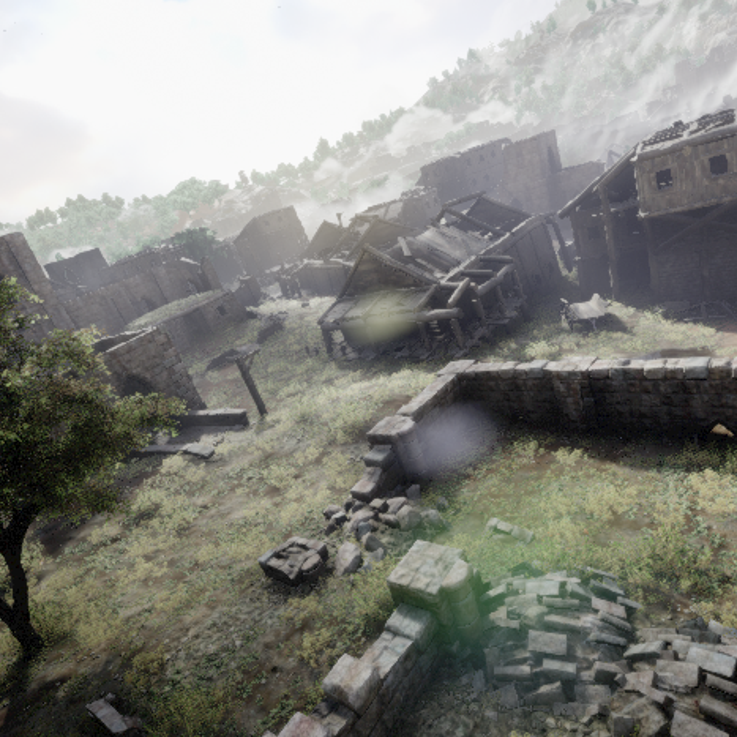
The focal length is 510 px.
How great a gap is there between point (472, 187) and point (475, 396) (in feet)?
189

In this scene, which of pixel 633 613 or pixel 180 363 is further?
pixel 180 363

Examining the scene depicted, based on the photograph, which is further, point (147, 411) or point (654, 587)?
point (147, 411)

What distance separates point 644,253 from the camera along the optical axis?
32.2m

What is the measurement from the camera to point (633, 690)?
8.34 metres

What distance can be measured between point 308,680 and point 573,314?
77.1 feet

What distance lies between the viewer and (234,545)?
52.9 feet

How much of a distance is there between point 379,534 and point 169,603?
5904 millimetres

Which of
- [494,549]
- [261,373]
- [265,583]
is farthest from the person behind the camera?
[261,373]

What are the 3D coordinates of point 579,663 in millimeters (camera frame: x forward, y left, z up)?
(9230, -4010, -5579)

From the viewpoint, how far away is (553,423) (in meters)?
18.6

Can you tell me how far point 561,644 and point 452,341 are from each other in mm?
21437

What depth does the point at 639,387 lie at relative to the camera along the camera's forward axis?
15.9 meters

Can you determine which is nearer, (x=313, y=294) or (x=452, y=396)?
(x=452, y=396)

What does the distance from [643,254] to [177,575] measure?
1272 inches

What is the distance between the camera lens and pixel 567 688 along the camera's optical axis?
8.98m

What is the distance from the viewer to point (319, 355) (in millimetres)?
35126

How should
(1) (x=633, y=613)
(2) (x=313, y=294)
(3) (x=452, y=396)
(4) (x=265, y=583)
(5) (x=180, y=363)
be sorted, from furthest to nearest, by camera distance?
(2) (x=313, y=294), (5) (x=180, y=363), (3) (x=452, y=396), (4) (x=265, y=583), (1) (x=633, y=613)

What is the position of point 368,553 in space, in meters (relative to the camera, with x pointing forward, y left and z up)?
(14.18, -0.04, -5.17)

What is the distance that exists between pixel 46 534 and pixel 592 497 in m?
19.1

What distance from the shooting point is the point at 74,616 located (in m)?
14.9

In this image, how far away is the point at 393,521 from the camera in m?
14.6

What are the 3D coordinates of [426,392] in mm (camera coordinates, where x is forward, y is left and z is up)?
(19466, -2312, -918)
